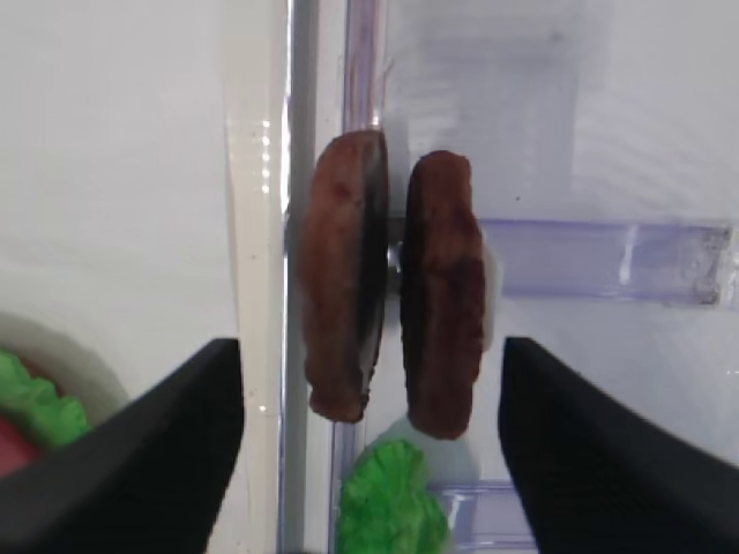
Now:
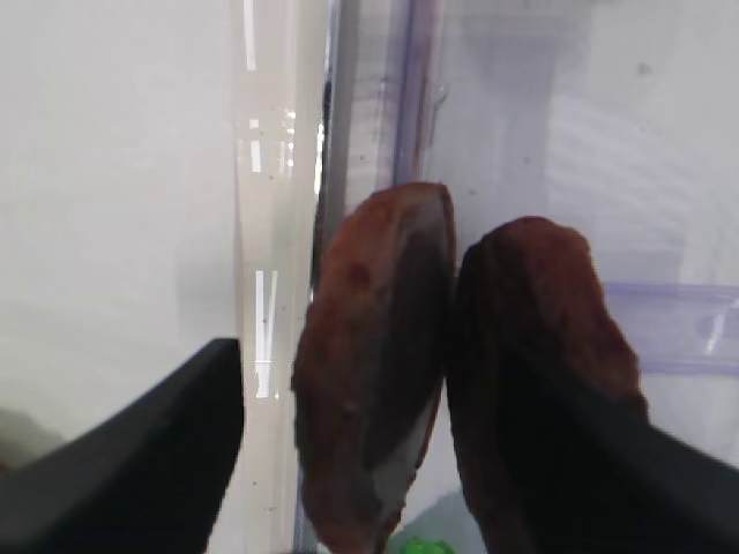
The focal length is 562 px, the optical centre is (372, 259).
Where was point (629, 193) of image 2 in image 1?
[551, 142]
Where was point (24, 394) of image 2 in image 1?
[67, 317]
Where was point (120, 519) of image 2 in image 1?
on the gripper
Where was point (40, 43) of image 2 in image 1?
[75, 37]
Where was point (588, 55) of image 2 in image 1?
[507, 29]
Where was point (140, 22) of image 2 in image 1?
[149, 18]
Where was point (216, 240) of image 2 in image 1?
[213, 189]
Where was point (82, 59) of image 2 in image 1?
[107, 48]
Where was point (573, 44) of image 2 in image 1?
[494, 20]
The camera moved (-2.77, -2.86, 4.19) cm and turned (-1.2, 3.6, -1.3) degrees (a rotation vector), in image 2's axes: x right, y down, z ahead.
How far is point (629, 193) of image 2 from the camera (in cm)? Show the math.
Match in image 1: (551, 142)
Lens distortion: small
With the camera's turn undone = (551, 142) rotated by (1.2, -3.6, 1.3) degrees = (516, 136)
Shift in x = 516 − 629 = -113 px
Pixels from centre = 516 − 372 = 144 px
Depth = (focal length × move right − pixels from centre × move ahead) ÷ shift = (562 × (-2.77) − 144 × 4.19) ÷ (-113) = (-1556.74 − 603.36) ÷ (-113) = -2160.1 ÷ (-113) = 19.1 cm
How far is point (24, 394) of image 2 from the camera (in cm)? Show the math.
Match in image 1: (67, 317)
Lens distortion: small
With the camera's turn undone = (67, 317) rotated by (1.2, -3.6, 1.3) degrees = (19, 299)
Shift in y = 299 − 394 = -95 px
Pixels from centre = 299 − 259 = 40 px
Depth = (focal length × move down − pixels from centre × move ahead) ÷ shift = (562 × (-2.86) − 40 × 4.19) ÷ (-95) = (-1607.32 − 167.6) ÷ (-95) = -1774.92 ÷ (-95) = 18.7 cm
